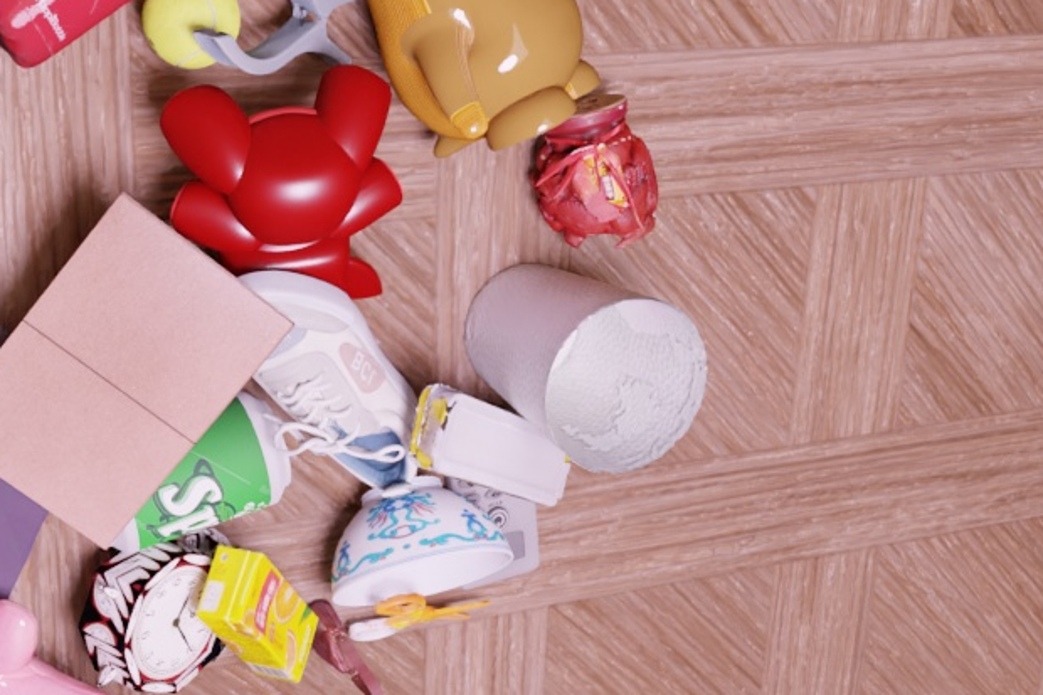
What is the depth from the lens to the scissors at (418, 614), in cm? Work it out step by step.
Edges: (347, 635), (488, 599)
Real size across the line of sight ≈ 12.0 cm
Apparent size = √((488 - 347)² + (635 - 599)²) = 146 px
Focal length ≈ 1540 px
Distance from the camera = focal length · real size / apparent size = 1540 · 12.0 / 146 = 126.6 cm
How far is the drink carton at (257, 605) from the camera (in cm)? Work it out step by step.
Edges: (209, 566), (307, 664)
Real size across the line of sight ≈ 10.4 cm
Apparent size = √((307 - 209)² + (664 - 566)²) = 139 px
Distance from the camera = focal length · real size / apparent size = 1540 · 10.4 / 139 = 115.2 cm
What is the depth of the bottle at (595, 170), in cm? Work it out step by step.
Edges: (620, 94), (620, 245)
Real size across the line of sight ≈ 11.5 cm
Apparent size = 245 - 94 = 151 px
Distance from the camera = focal length · real size / apparent size = 1540 · 11.5 / 151 = 117.3 cm
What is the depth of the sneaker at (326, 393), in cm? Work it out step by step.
Edges: (262, 270), (390, 486)
Real size across the line of sight ≈ 17.8 cm
Apparent size = √((390 - 262)² + (486 - 270)²) = 251 px
Distance from the camera = focal length · real size / apparent size = 1540 · 17.8 / 251 = 109.2 cm
